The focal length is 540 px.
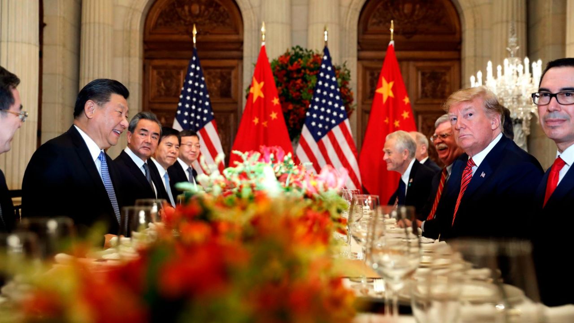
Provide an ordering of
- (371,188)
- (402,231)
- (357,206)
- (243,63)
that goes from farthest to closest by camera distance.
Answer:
(243,63) > (371,188) > (357,206) > (402,231)

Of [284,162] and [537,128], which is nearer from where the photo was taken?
[284,162]

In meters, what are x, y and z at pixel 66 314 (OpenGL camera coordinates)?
(-0.23, -0.16, -0.55)

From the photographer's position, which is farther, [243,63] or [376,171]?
[243,63]

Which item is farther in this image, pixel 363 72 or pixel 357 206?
pixel 363 72

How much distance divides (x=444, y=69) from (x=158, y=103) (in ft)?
15.4

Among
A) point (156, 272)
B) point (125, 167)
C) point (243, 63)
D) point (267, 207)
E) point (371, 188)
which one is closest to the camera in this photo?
point (156, 272)

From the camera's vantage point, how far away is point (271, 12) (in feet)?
26.9

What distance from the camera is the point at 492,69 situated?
8227mm

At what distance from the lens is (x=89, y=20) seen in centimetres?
830

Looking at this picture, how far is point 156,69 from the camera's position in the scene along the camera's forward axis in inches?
348

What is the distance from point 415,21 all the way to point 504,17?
1.34 m

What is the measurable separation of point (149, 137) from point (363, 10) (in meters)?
5.22

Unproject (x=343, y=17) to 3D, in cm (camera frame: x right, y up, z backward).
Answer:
(89, 227, -842)

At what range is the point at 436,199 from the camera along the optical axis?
13.6 ft

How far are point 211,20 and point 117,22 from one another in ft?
4.85

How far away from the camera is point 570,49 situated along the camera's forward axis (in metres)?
6.50

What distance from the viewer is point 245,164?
210 centimetres

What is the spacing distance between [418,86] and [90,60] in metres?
5.19

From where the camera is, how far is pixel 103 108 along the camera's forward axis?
3.37 meters

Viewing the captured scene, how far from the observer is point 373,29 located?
870cm

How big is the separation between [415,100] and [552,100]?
248 inches

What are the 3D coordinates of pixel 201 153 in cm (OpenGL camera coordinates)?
(-115, 11, -721)
